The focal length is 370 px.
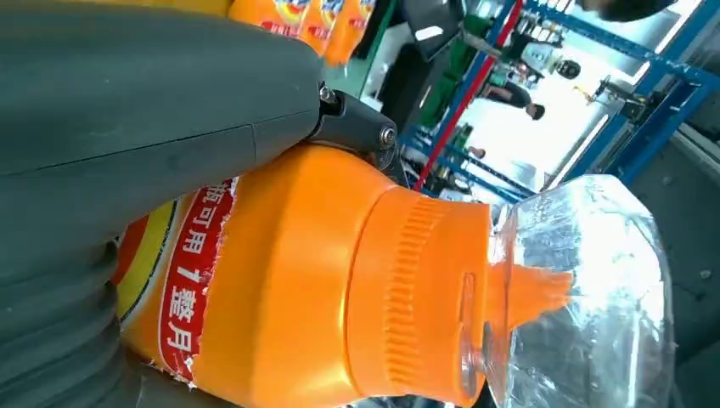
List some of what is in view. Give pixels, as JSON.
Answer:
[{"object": "grey palm", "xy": [154, 110]}]

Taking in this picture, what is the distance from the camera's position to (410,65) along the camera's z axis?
94.0 cm
